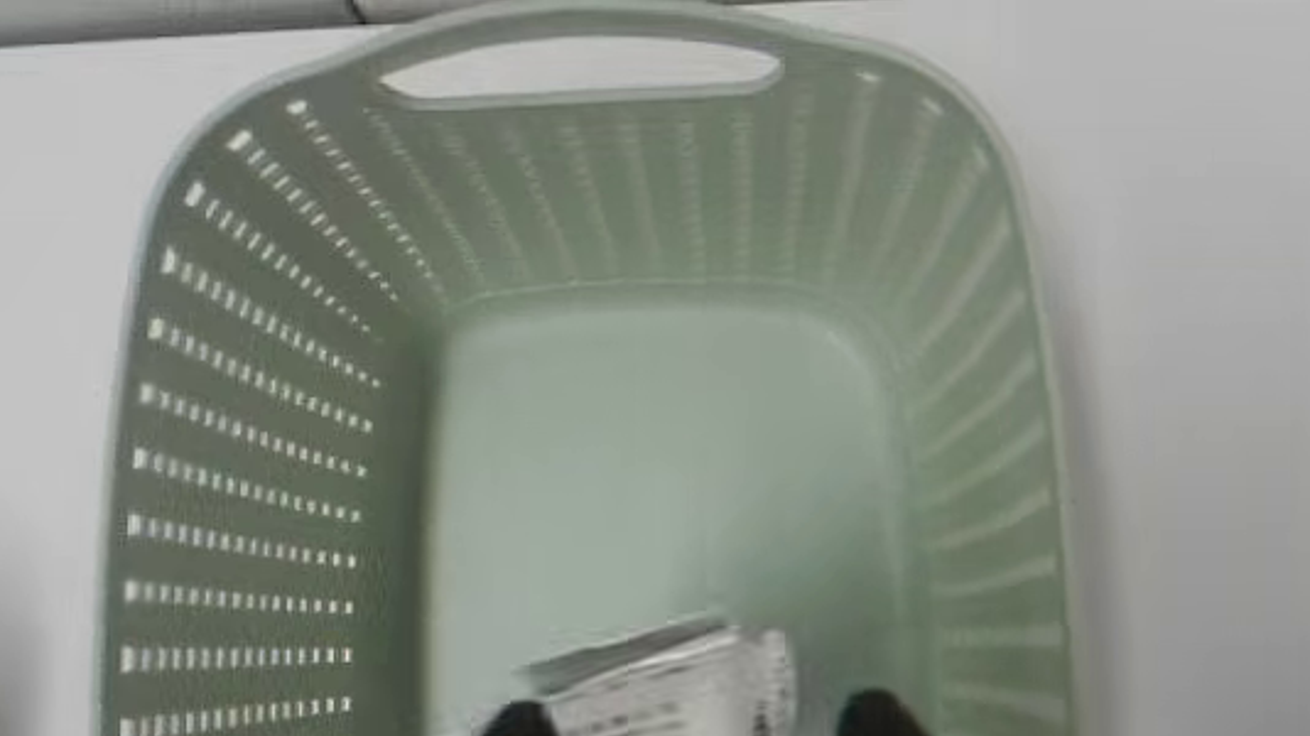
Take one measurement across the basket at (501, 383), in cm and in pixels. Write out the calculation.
Physical size ≈ 15.6 cm
Edge pixels: (106, 585), (1063, 585)
Size in pixels = 1063 − 106 = 957 px
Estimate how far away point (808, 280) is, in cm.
26.6
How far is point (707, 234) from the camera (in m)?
0.26
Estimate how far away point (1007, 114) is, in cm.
27.5
